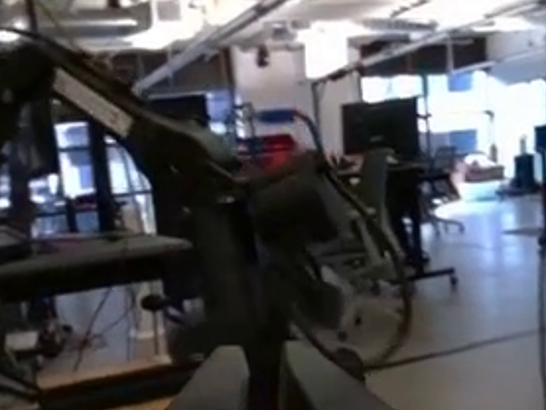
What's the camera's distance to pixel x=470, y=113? Estimated at 544.8 centimetres.
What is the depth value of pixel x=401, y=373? It's roughly 326.1 centimetres from the lens.
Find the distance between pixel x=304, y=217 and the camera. Depth: 49.8 centimetres.
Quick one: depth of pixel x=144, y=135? The camera is 53.7 centimetres from pixel x=144, y=135.
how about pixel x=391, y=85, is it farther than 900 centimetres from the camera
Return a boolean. False
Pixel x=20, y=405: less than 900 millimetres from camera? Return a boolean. True
